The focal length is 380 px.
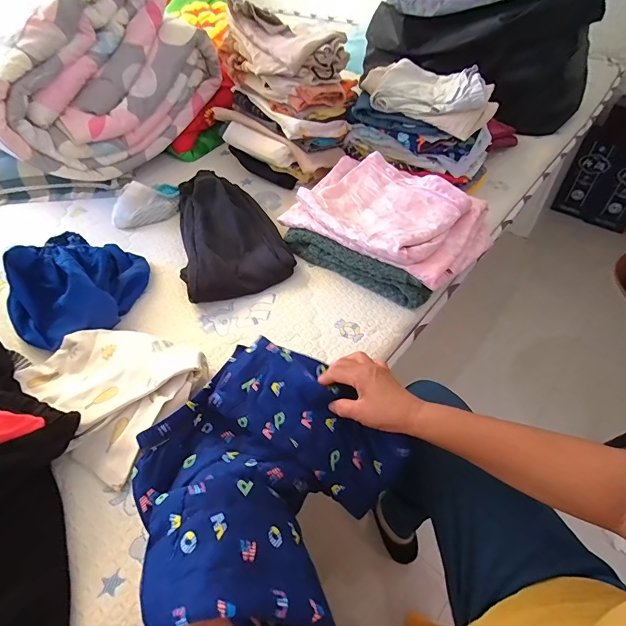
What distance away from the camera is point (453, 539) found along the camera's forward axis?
0.468 m

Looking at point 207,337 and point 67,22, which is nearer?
point 207,337

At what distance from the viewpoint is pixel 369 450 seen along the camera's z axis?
491 mm

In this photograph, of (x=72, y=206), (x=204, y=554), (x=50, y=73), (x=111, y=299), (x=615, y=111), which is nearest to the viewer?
(x=204, y=554)

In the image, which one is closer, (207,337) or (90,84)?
(207,337)

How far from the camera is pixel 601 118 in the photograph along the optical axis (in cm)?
130.8

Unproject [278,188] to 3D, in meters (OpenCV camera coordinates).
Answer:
(-0.081, -0.289, 0.872)

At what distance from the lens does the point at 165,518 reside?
36.8cm

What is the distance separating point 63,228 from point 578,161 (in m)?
1.673

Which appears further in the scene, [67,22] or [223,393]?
[67,22]

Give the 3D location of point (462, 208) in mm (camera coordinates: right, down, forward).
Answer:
(258, -181, 649)

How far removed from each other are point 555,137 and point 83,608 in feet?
4.160

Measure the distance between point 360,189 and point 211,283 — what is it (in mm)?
334

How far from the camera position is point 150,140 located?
3.020ft

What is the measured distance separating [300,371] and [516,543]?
1.055 feet

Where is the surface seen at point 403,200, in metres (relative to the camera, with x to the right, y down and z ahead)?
(0.163, -0.202, 0.675)

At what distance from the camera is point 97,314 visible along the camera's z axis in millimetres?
589

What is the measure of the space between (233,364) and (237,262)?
239mm

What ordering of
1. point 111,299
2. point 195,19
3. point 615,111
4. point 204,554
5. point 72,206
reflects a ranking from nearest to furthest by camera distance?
point 204,554
point 111,299
point 72,206
point 195,19
point 615,111

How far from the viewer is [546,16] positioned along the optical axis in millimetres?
764

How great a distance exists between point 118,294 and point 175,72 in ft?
1.946

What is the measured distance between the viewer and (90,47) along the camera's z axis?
31.27 inches

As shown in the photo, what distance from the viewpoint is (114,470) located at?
46.5 cm
